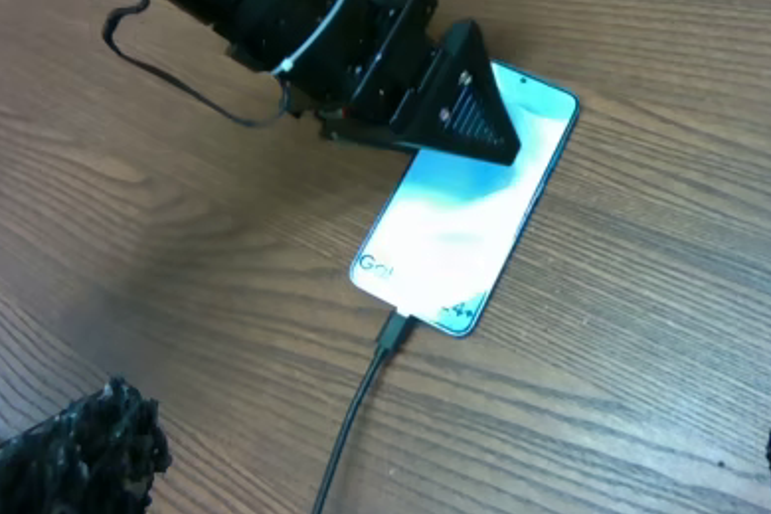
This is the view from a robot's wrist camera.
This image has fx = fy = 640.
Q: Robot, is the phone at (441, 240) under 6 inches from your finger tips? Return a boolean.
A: False
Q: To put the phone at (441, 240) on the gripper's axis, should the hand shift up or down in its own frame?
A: Down
